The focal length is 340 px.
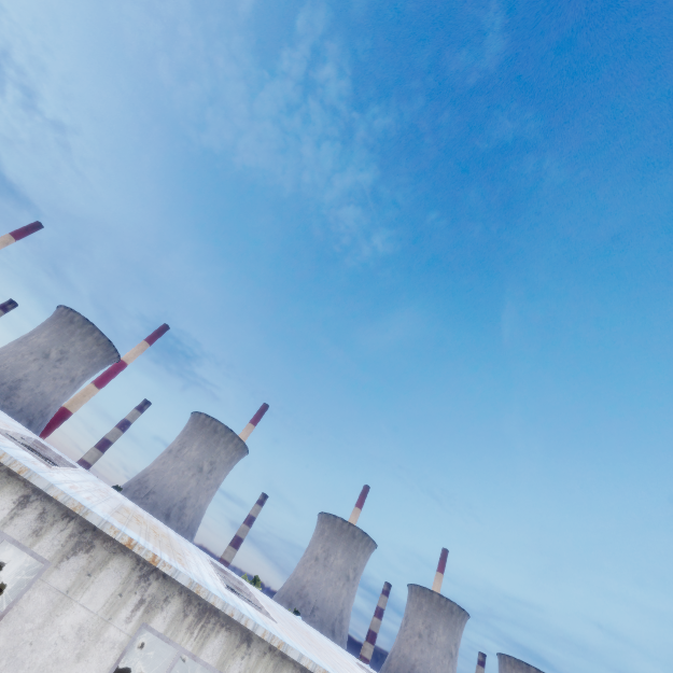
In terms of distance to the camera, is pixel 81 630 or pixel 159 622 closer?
pixel 81 630

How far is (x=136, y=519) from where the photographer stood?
36.7 ft

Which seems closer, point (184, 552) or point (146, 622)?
point (146, 622)

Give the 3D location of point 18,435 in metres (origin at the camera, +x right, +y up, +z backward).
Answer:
(-10.45, -3.26, -11.26)

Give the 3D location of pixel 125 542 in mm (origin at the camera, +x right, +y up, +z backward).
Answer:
(-4907, -4775, -7973)

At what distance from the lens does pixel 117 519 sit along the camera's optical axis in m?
9.05

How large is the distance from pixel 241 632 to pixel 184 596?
176cm

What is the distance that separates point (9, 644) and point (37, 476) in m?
3.10

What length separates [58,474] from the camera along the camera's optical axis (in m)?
9.42

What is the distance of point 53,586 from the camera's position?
7401 mm

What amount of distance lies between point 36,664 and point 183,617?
272cm

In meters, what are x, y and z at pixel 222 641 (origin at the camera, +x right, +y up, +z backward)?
(-2.81, -7.46, -8.43)

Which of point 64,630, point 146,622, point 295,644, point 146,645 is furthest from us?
point 146,645

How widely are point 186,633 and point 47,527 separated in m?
4.06

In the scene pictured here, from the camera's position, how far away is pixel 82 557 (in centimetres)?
781

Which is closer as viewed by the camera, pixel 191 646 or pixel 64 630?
pixel 64 630

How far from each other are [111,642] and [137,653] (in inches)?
665

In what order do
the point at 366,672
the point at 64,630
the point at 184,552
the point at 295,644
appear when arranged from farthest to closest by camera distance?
the point at 366,672 > the point at 184,552 > the point at 295,644 > the point at 64,630

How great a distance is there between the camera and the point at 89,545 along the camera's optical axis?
7.95 m

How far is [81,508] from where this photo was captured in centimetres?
783

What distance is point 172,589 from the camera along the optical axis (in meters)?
8.36

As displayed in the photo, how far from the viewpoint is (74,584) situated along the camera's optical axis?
7575 millimetres

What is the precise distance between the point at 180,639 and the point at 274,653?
7.98 feet
